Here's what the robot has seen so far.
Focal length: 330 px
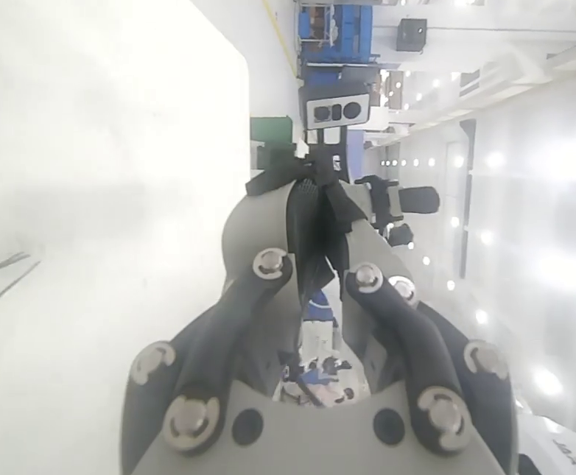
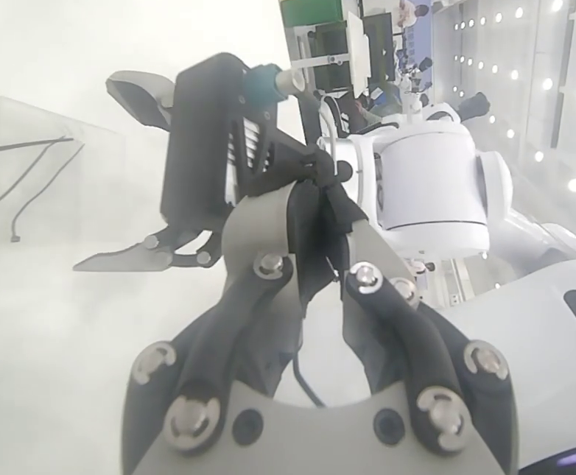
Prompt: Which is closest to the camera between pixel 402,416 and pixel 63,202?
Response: Pixel 402,416.

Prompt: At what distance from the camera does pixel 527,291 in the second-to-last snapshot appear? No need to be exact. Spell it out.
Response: Four thousand seven hundred millimetres.

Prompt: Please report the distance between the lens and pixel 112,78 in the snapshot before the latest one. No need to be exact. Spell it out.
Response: Three hundred thirty-four millimetres.

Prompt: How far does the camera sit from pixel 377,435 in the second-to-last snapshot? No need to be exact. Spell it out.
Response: Sixty-three millimetres.

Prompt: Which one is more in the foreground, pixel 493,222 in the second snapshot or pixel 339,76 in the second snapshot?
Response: Pixel 493,222 in the second snapshot.

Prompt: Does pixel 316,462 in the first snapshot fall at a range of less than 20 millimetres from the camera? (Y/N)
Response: N.

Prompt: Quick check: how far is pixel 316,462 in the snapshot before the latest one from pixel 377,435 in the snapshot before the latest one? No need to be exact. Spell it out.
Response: Twelve millimetres.

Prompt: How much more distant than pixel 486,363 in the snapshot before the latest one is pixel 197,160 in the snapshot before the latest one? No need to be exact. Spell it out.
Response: Four hundred seventy-seven millimetres.

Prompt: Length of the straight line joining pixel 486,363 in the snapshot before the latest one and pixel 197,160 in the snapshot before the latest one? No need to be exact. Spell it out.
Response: Five hundred thirty-seven millimetres.

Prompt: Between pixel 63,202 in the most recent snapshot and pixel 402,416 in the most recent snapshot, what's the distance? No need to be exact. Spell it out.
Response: Three hundred seventeen millimetres.

